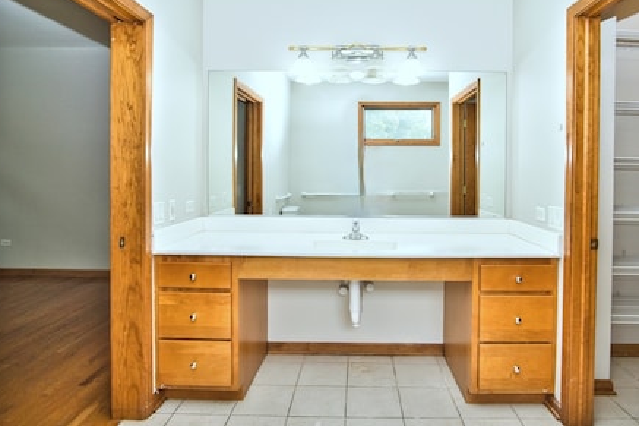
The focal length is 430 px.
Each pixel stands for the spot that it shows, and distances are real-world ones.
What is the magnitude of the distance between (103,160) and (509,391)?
4619 millimetres

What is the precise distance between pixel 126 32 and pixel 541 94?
7.15 feet

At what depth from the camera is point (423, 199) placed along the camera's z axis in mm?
2840

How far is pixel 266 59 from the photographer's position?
2812 millimetres

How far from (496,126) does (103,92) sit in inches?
167

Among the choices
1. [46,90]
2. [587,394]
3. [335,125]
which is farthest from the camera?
[46,90]

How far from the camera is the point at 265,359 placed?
295 centimetres

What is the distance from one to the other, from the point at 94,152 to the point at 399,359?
4072 mm

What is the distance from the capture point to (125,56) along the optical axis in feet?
7.05

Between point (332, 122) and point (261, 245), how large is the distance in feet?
3.23

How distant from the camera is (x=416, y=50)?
2.69 m

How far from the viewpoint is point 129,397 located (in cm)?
230

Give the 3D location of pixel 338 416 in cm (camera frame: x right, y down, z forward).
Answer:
(10, 100, 226)

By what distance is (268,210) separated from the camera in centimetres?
295

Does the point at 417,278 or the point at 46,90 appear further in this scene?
the point at 46,90

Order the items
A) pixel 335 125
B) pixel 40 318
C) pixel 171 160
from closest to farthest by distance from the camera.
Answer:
pixel 171 160 < pixel 335 125 < pixel 40 318

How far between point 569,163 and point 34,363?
3.30 meters

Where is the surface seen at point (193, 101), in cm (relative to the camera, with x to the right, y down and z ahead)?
(-77, -70, 272)

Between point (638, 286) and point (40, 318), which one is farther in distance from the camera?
point (40, 318)

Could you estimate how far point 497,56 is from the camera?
2660 millimetres

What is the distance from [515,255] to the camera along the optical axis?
7.05 ft

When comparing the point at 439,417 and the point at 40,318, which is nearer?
the point at 439,417

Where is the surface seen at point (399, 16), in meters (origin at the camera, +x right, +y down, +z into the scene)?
(0.52, -1.27, 2.68)
